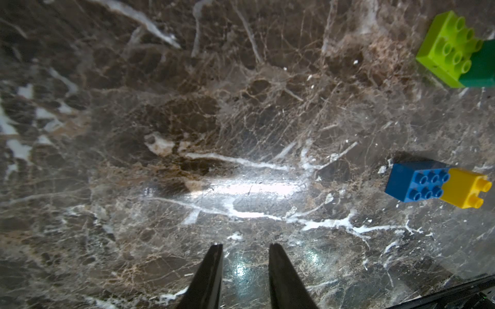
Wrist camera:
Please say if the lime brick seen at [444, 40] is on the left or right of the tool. Right.
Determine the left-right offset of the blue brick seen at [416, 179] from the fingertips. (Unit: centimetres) Right: 16.0 cm.
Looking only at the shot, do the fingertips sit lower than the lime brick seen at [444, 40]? Yes.
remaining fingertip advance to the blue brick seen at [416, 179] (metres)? 0.071 m.
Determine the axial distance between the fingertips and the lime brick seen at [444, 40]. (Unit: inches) 3.8 in.
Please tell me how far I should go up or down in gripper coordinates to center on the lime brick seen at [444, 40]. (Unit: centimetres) Up: 10.2 cm.
